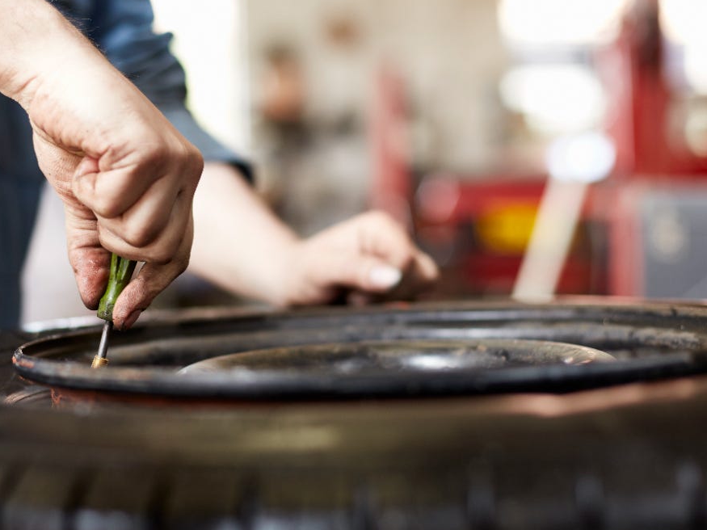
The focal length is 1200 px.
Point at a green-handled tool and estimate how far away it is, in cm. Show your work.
Position in the image: (108, 301)
Edges: (96, 368), (122, 257)
Apparent size = √((122 − 96)² + (368 − 257)²) = 114 px
Real size ≈ 5.5 cm
Depth = focal length × real size ÷ apparent size = 1200 × 5.5 ÷ 114 = 57.9 cm
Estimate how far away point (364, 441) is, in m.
0.395
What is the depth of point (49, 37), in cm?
52.2
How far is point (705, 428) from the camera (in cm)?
40.0
